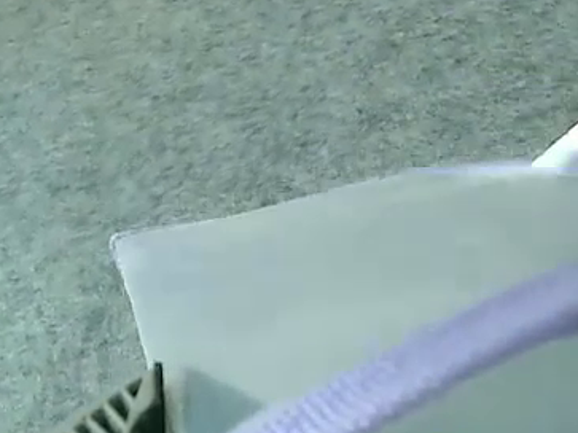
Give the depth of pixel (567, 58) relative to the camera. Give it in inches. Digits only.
12.9

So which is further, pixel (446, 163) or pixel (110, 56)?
pixel (110, 56)

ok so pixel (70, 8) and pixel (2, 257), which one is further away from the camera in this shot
pixel (70, 8)

